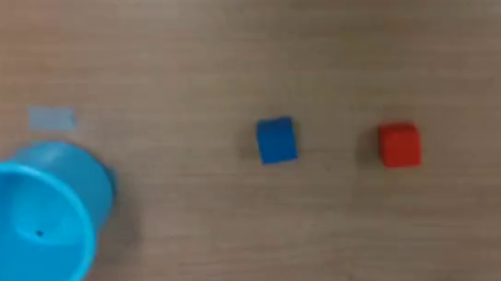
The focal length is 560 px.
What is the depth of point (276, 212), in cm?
43.1
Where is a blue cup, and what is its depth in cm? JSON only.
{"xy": [46, 252], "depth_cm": 41.1}
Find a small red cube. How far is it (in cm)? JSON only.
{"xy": [400, 140], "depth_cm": 39.2}
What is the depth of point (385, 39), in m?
0.400
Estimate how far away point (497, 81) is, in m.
0.410
